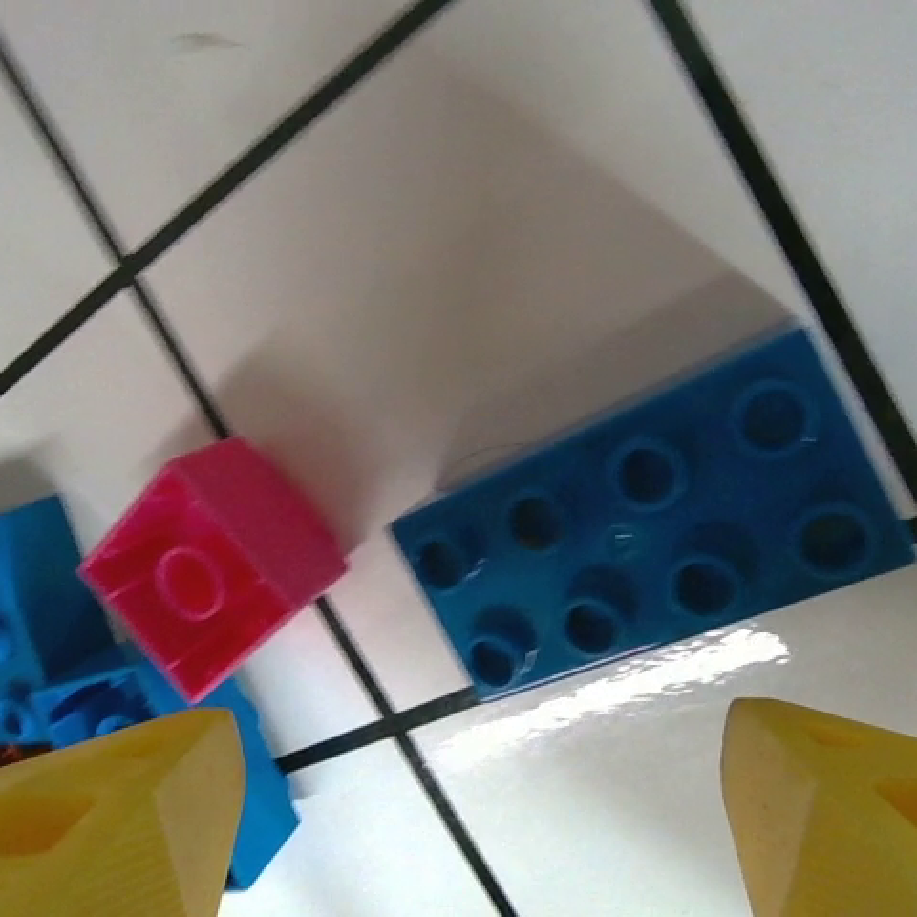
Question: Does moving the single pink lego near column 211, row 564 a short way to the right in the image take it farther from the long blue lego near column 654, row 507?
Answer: no

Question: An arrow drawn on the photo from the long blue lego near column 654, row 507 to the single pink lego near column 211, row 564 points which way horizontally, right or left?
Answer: left

